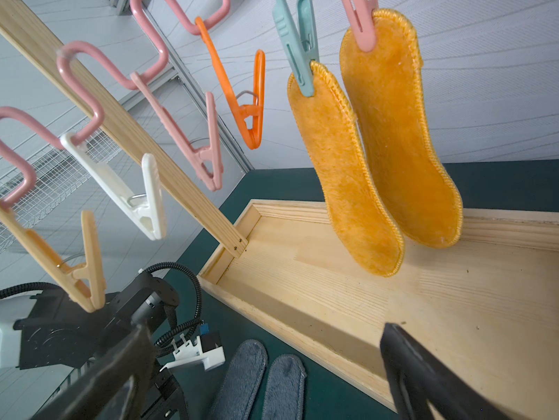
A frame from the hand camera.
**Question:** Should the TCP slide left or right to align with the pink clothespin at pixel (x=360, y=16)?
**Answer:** right

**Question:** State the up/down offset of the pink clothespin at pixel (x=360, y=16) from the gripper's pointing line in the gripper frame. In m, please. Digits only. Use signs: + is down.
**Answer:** -0.124

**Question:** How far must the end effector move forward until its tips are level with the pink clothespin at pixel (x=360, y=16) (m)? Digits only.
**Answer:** 0.141

